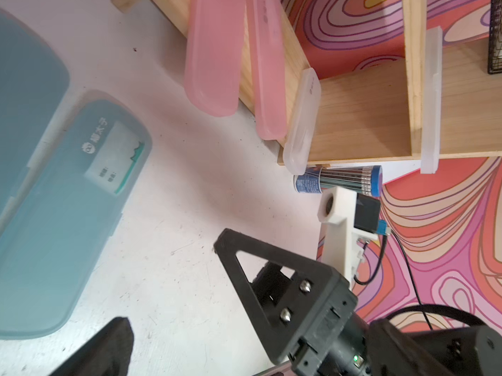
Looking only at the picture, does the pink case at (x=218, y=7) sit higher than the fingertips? yes
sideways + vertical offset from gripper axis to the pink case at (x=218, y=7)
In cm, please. 4.4 cm to the left / 14.9 cm up
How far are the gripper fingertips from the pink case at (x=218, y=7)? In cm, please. 31.7 cm
